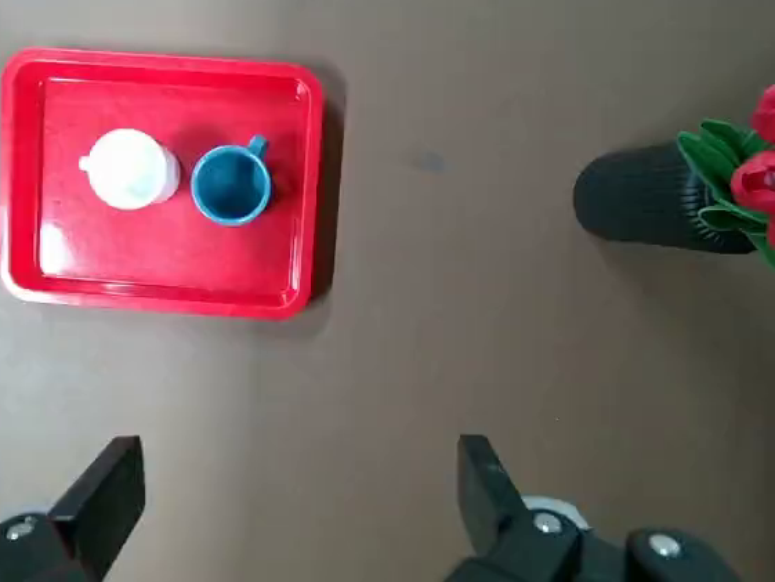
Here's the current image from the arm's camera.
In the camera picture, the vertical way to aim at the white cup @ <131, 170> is up.
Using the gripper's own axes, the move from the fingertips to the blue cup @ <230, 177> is 10.5 cm to the left, 8.6 cm up and 42.6 cm forward.
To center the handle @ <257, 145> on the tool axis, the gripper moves 6.9 cm to the left and 11.6 cm up.
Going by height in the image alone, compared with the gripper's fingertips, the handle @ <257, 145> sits higher.
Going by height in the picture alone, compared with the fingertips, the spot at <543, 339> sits higher.
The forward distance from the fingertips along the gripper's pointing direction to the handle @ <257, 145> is 38.6 cm.
